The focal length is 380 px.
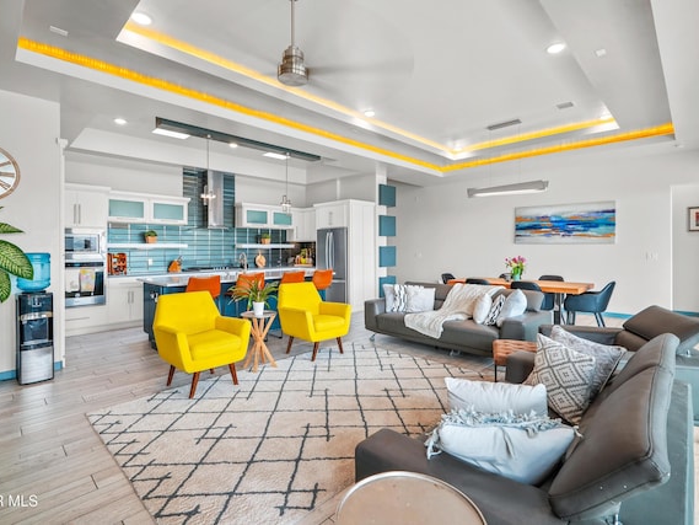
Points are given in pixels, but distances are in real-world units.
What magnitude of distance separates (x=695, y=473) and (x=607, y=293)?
3795mm

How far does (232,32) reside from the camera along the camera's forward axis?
325cm

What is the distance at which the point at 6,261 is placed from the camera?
3.21 m

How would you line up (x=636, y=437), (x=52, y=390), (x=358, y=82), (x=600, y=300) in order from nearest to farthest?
1. (x=636, y=437)
2. (x=52, y=390)
3. (x=358, y=82)
4. (x=600, y=300)

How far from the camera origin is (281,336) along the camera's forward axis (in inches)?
208

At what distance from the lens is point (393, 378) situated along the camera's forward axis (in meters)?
3.61

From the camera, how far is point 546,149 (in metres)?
6.49

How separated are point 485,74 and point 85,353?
5.60 m

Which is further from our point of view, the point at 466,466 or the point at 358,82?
the point at 358,82

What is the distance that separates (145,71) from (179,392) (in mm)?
3080

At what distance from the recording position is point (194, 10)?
116 inches

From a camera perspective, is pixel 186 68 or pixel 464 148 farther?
pixel 464 148

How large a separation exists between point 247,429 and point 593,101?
5502 millimetres

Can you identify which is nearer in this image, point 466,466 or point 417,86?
point 466,466

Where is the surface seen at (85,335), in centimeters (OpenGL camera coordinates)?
(-384, -105, -550)

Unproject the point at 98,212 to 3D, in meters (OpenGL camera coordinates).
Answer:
(-3.78, 0.76, -5.70)

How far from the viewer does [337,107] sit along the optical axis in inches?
197

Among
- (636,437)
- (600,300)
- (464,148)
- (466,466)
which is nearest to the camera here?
(636,437)

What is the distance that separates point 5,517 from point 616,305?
26.4 feet

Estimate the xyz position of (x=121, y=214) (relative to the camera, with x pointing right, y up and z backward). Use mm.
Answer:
(-3682, 772, -6099)

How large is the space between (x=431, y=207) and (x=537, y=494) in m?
8.50

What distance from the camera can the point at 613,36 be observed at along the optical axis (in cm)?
302

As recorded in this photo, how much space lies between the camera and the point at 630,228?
6.60m
